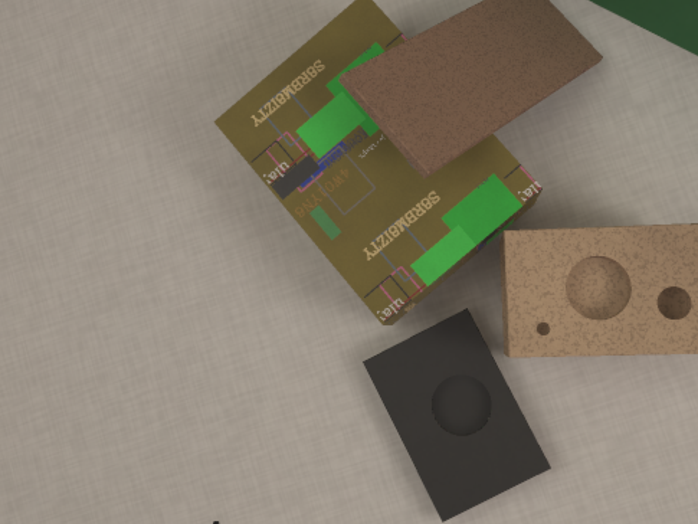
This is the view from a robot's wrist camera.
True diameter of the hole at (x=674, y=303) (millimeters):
14 mm
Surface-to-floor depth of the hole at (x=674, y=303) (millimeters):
11 mm
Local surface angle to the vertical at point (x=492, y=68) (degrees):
57°
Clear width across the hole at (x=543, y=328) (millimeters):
6 mm
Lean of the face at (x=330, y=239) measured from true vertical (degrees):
90°
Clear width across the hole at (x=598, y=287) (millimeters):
27 mm
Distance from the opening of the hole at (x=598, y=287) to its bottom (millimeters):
8 mm
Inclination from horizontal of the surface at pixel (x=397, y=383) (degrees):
0°
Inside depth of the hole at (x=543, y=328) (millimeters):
5 mm
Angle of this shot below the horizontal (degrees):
81°
